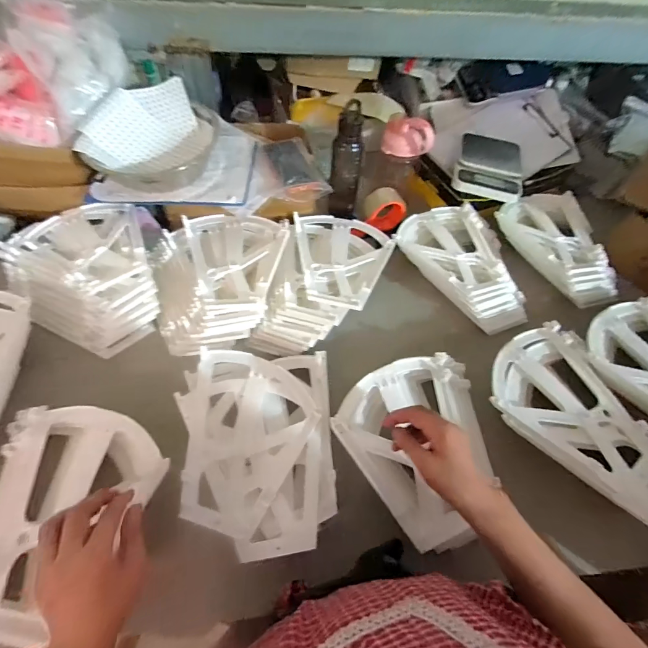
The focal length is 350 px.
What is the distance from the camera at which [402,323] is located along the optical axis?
29.00 inches

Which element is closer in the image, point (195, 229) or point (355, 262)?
point (355, 262)

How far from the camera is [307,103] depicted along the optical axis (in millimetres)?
946

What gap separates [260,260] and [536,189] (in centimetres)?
73.1

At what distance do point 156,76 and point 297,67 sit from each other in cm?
36.1

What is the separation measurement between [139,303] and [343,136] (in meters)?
0.513

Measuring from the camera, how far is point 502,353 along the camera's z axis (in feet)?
1.947

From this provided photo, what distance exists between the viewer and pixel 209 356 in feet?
1.882

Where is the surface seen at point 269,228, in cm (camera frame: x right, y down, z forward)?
(-11.1, -19.3, 70.4)

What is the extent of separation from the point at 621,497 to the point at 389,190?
26.71 inches

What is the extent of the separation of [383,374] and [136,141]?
0.648 metres

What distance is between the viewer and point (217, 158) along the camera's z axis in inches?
28.55

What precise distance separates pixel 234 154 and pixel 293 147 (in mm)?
129

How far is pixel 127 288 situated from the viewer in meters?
0.648

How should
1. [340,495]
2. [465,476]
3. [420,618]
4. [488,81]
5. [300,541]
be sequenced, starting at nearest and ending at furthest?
[420,618] → [465,476] → [300,541] → [340,495] → [488,81]

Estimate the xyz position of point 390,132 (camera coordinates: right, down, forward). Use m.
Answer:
(0.149, -0.429, 0.781)

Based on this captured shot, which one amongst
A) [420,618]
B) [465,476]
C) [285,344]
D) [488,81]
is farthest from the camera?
[488,81]

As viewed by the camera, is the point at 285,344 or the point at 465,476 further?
the point at 285,344

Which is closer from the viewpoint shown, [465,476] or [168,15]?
[465,476]

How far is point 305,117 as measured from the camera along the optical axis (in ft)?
3.071

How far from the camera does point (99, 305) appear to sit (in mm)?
604

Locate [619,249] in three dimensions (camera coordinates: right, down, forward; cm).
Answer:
(69.6, -17.6, 82.2)

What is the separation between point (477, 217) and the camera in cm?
77.4
